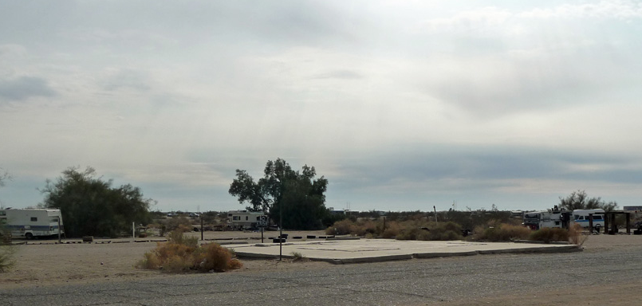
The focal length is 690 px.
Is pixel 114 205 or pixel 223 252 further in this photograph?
pixel 114 205

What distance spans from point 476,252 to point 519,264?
6285mm

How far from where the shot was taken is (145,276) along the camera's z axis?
20.7 meters

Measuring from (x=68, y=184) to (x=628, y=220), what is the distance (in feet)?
174

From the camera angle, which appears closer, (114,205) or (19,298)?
(19,298)

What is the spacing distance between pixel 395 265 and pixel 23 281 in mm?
11620

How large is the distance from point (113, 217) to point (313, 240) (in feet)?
95.9

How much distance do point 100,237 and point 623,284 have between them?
53.4 m

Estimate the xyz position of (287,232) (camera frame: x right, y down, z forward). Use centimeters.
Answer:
(-368, 872, 7525)

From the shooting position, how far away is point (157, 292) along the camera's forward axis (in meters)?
15.6

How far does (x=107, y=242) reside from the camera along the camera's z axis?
49.7 metres

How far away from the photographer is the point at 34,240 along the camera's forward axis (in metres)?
54.8

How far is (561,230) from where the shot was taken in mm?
37944

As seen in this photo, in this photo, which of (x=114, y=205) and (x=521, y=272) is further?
(x=114, y=205)

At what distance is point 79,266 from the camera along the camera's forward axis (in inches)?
971

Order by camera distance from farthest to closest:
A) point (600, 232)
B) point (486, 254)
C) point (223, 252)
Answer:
point (600, 232) > point (486, 254) > point (223, 252)

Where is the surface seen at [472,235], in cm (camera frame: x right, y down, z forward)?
(1065, 580, 4808)

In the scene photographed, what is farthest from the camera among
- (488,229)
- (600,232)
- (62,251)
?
(600,232)

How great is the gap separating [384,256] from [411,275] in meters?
6.77

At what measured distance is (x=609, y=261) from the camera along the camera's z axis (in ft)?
79.9

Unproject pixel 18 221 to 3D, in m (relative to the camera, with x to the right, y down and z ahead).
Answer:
(-24.34, 5.56, 55.32)

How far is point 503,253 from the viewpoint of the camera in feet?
98.7

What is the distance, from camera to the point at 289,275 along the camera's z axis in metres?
19.8
